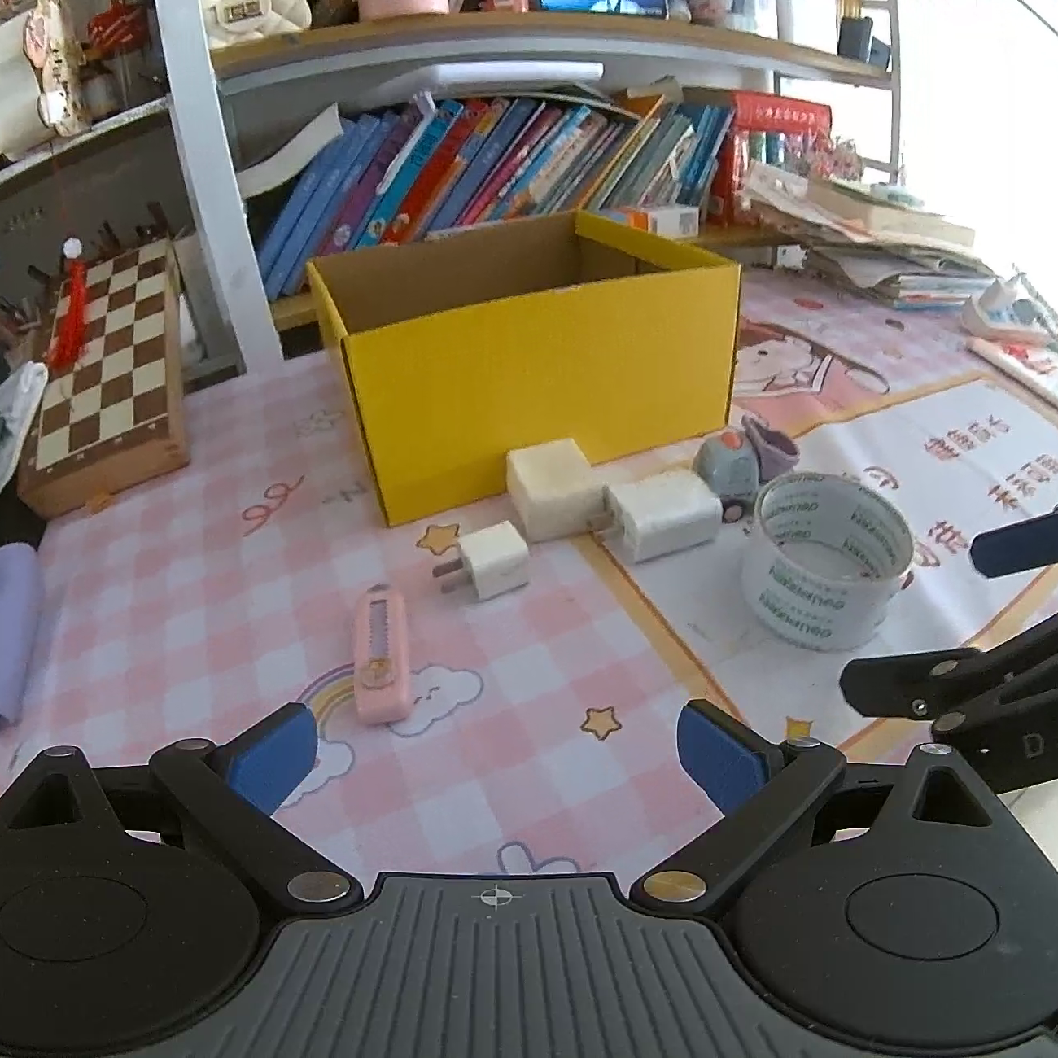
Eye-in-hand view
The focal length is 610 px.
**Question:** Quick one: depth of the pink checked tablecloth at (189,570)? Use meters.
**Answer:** It's about 0.336 meters away.

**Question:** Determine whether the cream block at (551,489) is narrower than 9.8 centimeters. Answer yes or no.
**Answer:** Yes

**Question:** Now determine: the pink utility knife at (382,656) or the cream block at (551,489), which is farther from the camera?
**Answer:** That would be the cream block.

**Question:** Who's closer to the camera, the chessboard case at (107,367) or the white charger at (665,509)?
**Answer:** I'd say the white charger.

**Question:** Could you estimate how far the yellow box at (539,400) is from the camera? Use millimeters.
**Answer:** Depth: 323 millimeters.

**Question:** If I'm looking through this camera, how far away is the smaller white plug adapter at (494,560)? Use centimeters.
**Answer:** 28.2 centimeters, roughly.

